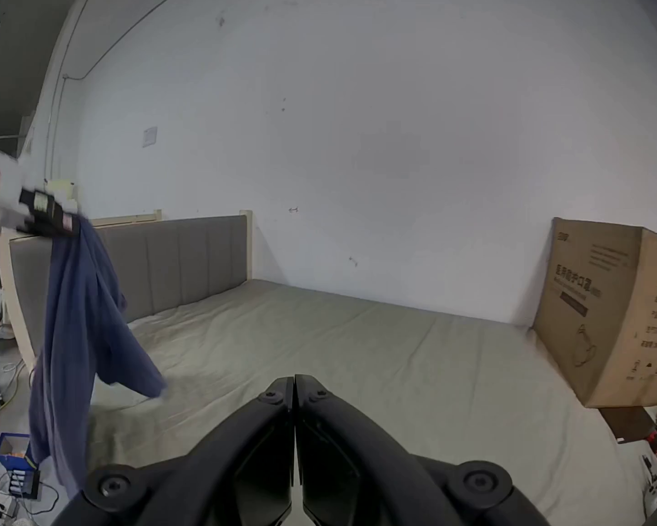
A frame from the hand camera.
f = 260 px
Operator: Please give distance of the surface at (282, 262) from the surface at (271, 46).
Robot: About 127.6 cm
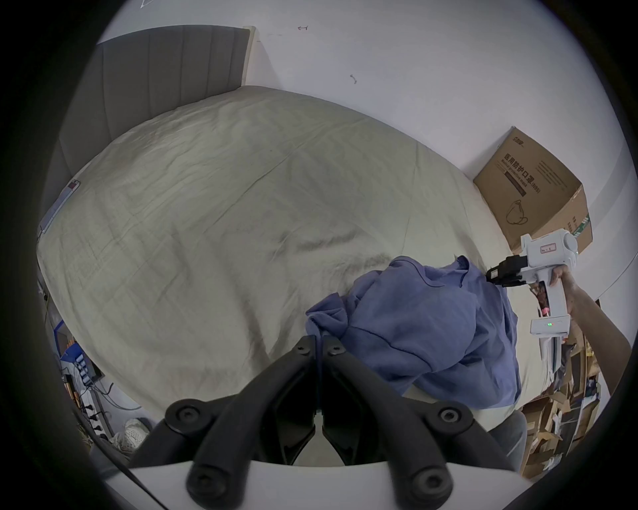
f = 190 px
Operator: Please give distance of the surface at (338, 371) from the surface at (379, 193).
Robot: About 34.7 cm
